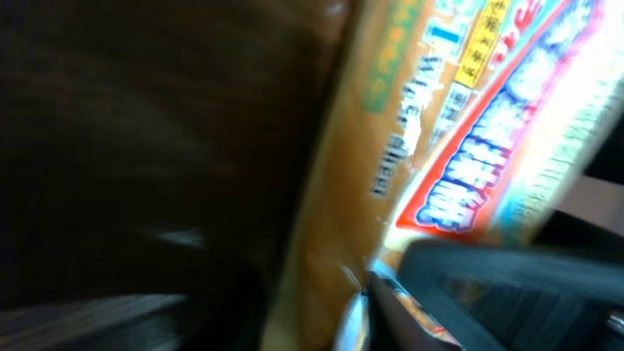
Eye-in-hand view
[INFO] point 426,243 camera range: 97 mm
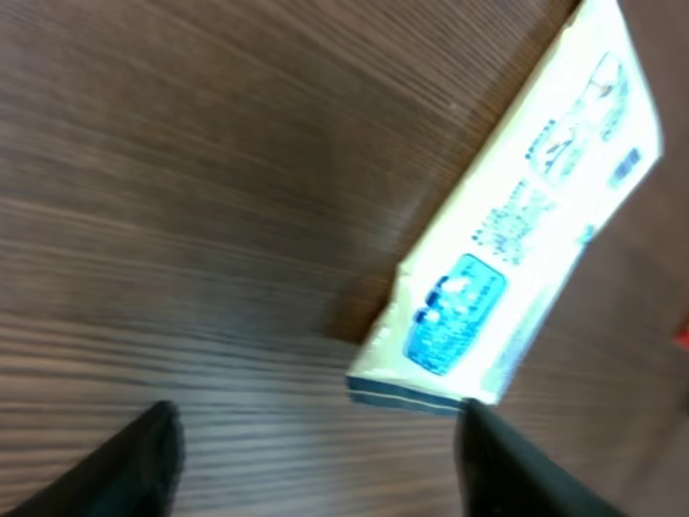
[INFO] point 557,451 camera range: 499 mm
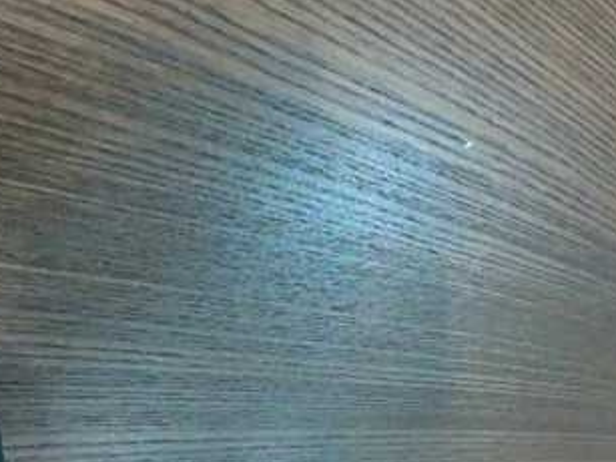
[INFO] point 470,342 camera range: 208 mm
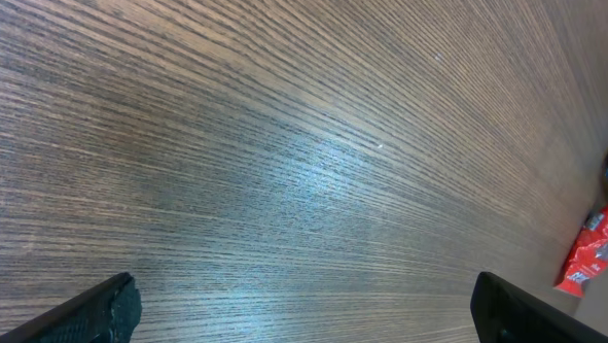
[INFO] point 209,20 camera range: 112 mm
